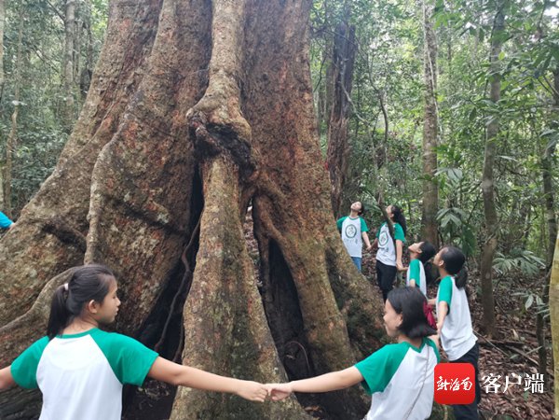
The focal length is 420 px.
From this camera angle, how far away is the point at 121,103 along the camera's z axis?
4.97 m

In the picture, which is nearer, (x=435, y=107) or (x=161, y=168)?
(x=161, y=168)

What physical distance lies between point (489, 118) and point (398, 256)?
98.8 inches

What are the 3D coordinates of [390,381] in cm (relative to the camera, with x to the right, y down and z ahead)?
(58, 89, 217)

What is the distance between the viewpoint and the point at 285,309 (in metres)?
4.75

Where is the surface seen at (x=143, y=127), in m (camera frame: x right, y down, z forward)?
(-1.36, -0.83, 4.18)

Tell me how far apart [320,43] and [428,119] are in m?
2.66

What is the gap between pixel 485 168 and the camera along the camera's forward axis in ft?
20.0

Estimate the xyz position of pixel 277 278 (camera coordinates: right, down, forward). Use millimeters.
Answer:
(-27, 790, 4805)

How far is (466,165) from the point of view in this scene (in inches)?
357

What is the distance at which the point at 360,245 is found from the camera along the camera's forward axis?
22.0 ft

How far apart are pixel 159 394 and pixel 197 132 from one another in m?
2.73

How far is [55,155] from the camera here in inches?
396

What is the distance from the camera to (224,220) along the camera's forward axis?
11.7 feet

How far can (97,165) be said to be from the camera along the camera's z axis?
147 inches

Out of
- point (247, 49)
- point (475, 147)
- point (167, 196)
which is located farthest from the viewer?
point (475, 147)

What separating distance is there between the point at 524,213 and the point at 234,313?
7.77 metres

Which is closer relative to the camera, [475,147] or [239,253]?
[239,253]

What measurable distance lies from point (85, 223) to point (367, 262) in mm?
6888

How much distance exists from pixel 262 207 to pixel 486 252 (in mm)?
3713

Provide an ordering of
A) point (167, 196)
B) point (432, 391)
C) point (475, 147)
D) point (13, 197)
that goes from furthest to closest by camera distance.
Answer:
point (13, 197) > point (475, 147) > point (167, 196) > point (432, 391)

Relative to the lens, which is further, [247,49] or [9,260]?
[247,49]

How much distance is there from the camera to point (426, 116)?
8.27 meters
